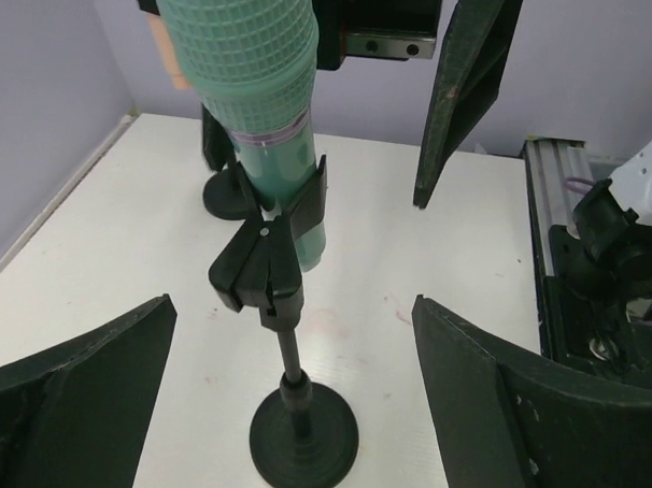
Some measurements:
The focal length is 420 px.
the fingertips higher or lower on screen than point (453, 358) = higher
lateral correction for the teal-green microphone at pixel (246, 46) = left
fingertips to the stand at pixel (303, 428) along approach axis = 4.7 cm
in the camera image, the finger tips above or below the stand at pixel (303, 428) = above
